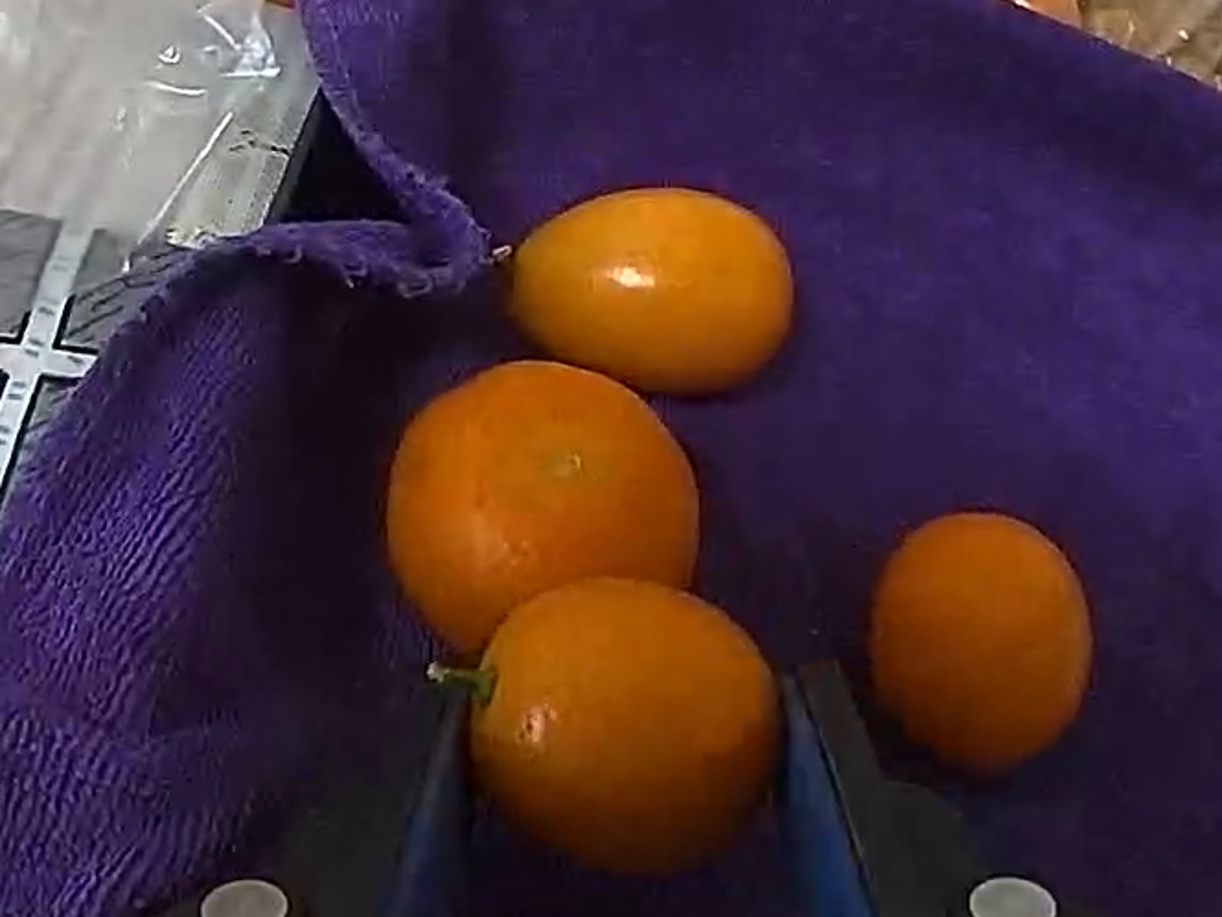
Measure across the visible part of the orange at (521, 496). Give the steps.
Physical size ≈ 3.7 cm
Opposite edges: (387, 538), (679, 448)
Size in the image = √((679 − 387)² + (538 − 448)²) = 306 px
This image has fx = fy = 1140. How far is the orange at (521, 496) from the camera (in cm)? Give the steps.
Depth = focal length × physical size ÷ size in the image = 1140 × 3.7 ÷ 306 = 13.8 cm
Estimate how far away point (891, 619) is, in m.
0.148
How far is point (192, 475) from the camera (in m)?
0.113
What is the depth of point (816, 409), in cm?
18.6
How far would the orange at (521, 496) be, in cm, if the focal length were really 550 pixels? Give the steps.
Depth = focal length × physical size ÷ size in the image = 550 × 3.7 ÷ 306 = 6.7 cm
